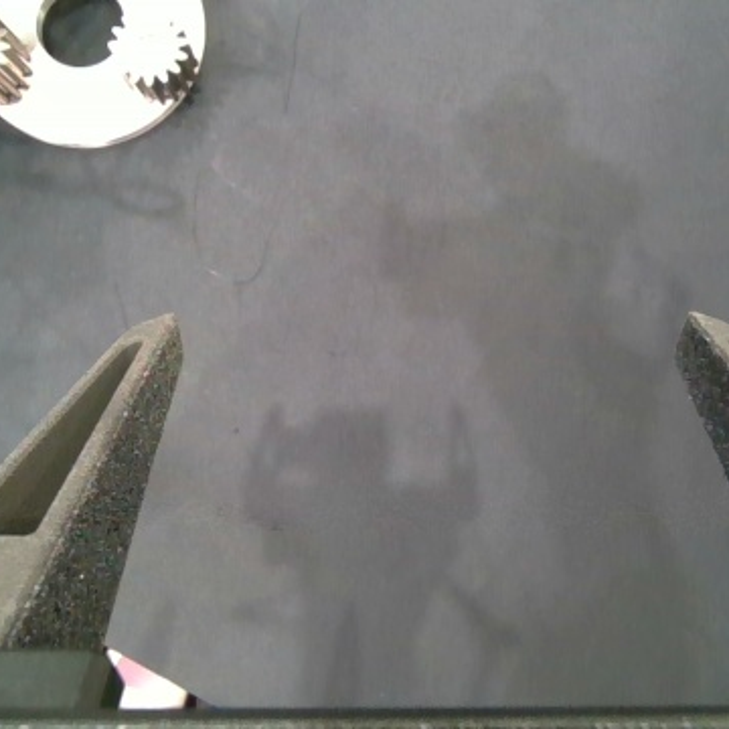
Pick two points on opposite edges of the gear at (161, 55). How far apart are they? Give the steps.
True size ≈ 3.8 cm
Edges: (126, 74), (189, 42)
Size in pixels = √((189 - 126)² + (74 - 42)²) = 71 px
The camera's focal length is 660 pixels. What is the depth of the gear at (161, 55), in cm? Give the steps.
Distance = focal length × true size / size in pixels = 660 × 3.8 / 71 = 35.3 cm
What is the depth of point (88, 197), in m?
0.38
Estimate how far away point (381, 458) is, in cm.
37.9
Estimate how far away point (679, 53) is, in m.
0.39
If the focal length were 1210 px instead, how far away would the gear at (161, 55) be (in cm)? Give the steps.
Distance = focal length × true size / size in pixels = 1210 × 3.8 / 71 = 64.8 cm
